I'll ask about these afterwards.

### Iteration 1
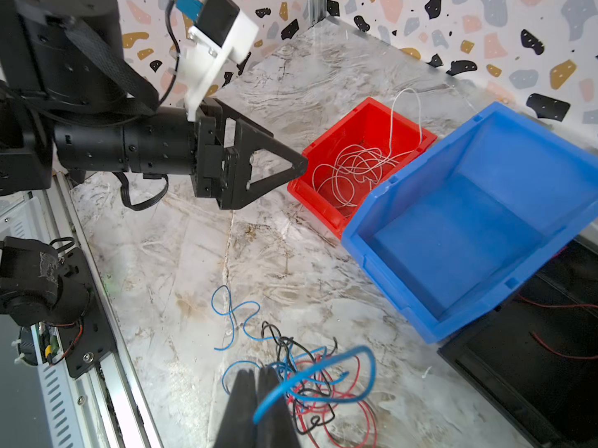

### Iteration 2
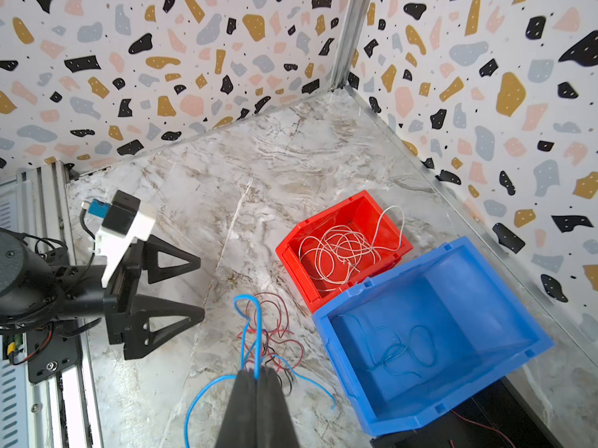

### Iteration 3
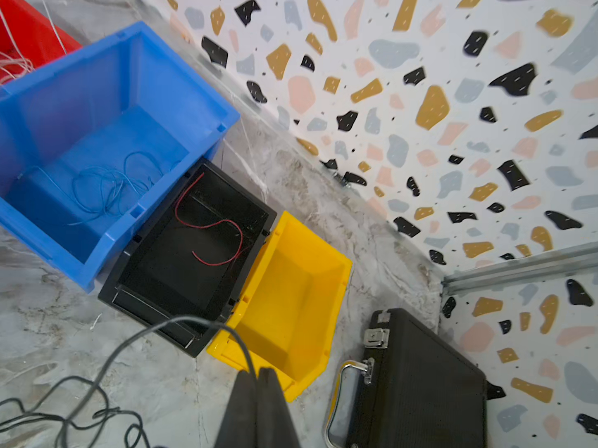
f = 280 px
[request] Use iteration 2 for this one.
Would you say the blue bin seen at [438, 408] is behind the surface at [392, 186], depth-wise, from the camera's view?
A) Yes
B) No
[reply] B
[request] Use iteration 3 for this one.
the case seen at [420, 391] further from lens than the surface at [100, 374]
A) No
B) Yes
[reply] B
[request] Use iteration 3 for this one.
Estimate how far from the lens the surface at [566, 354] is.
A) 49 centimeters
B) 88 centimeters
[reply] A
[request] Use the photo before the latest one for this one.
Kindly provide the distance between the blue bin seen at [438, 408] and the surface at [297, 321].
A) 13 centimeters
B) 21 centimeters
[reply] B
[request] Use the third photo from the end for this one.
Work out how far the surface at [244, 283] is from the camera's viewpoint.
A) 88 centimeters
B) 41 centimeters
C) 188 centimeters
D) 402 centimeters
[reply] B
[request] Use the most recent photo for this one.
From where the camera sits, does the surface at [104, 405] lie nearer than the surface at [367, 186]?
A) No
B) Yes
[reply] B
